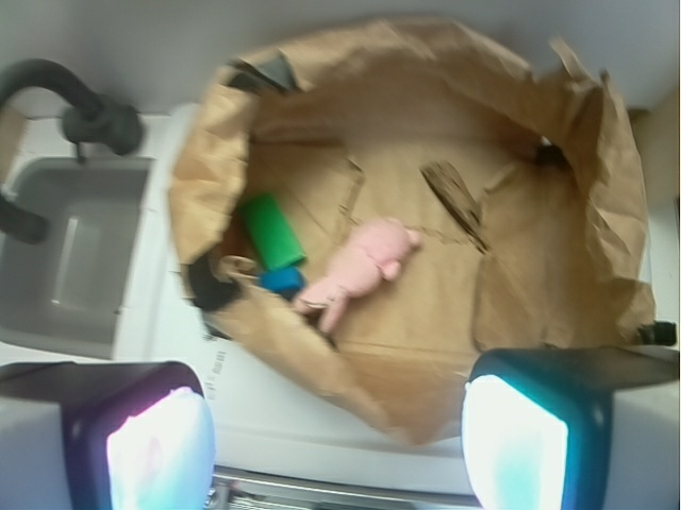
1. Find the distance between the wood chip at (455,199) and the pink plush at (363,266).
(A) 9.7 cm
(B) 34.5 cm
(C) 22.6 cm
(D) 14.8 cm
(A)
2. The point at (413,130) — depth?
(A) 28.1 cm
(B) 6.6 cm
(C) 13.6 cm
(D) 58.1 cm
(A)
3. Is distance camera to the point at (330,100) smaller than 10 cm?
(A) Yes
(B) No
(B)
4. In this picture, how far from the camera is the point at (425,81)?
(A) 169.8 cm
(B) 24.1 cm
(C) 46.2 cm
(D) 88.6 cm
(B)
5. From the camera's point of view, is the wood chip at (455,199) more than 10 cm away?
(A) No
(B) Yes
(B)
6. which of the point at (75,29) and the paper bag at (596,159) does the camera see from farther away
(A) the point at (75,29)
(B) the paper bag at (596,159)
(A)
